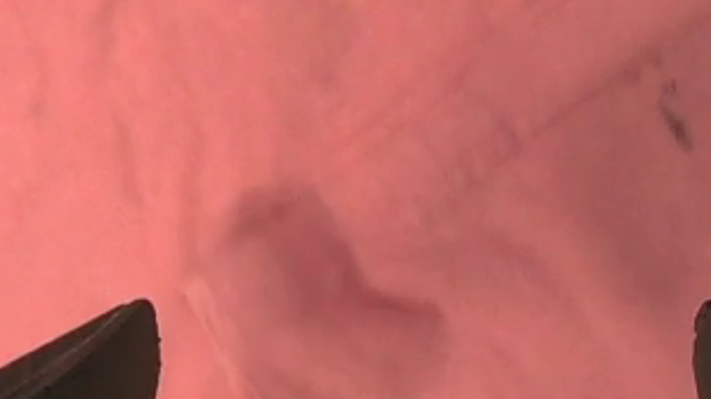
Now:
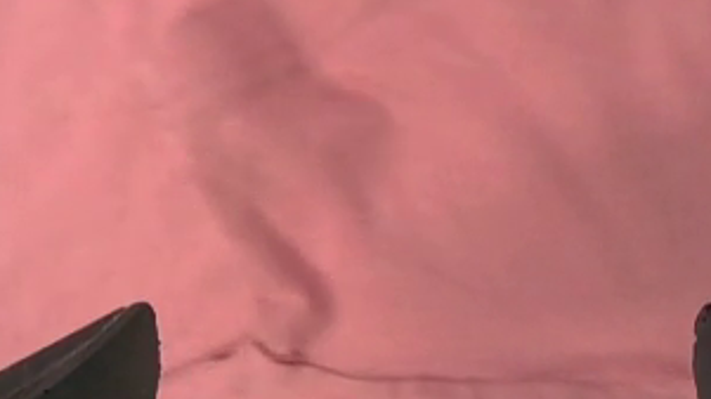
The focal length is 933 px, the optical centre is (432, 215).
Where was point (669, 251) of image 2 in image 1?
out of view
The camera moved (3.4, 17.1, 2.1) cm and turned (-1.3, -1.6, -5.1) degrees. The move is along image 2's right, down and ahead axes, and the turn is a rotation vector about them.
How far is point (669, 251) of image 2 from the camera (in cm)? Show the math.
Same point in image 1: out of view, so can't triangulate
Depth by eye ~ 23.7 cm
